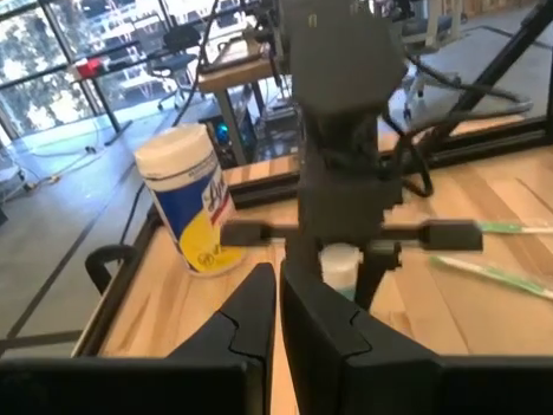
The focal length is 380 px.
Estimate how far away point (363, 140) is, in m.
0.266
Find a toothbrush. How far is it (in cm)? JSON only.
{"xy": [494, 273], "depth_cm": 43.3}
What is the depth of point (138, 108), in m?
4.903
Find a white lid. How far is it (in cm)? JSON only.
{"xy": [179, 148], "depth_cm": 49.1}
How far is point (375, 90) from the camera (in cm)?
20.1
